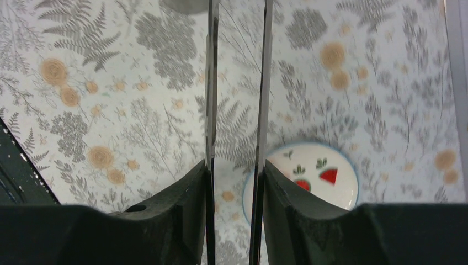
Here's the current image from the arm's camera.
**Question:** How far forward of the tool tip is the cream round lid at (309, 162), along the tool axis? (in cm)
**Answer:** 14.5

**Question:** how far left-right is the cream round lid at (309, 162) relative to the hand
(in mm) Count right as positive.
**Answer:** 126

